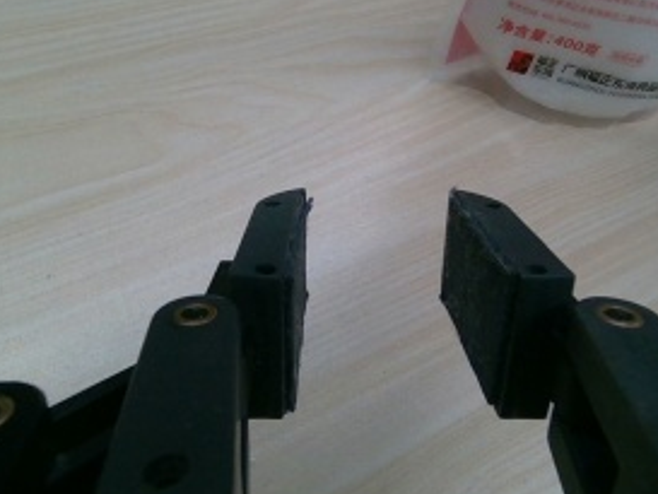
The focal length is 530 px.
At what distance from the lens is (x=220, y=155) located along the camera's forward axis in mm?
193

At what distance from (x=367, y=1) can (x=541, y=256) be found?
206 millimetres

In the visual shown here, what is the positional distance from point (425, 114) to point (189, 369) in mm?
175

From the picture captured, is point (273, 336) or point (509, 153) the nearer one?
point (273, 336)

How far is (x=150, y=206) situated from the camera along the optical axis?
178 mm

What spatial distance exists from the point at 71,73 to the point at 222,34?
0.064 m

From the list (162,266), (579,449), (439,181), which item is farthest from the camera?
(439,181)

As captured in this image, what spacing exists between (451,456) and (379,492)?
2.3cm

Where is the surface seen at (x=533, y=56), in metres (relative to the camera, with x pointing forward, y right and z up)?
(0.196, 0.078, 0.073)

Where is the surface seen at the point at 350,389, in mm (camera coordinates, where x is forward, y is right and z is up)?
(154, 6, -41)

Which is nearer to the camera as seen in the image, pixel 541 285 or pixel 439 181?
pixel 541 285

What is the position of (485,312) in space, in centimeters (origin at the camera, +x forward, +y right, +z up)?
(9.1, 2.7, -1.1)

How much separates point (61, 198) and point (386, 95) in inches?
5.13

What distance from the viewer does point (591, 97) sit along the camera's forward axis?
0.203m

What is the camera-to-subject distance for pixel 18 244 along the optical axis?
0.166 metres

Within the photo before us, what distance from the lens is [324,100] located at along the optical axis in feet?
0.698

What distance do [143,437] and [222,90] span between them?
0.579 feet

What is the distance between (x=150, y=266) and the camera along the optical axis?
16.7 centimetres

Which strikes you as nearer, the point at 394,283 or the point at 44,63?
the point at 394,283

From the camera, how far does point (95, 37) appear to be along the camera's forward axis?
0.217 m

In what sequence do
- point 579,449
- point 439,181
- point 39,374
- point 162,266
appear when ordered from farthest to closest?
point 439,181 > point 162,266 > point 39,374 > point 579,449

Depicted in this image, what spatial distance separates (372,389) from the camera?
0.506 feet

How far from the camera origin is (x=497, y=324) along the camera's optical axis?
0.281 ft
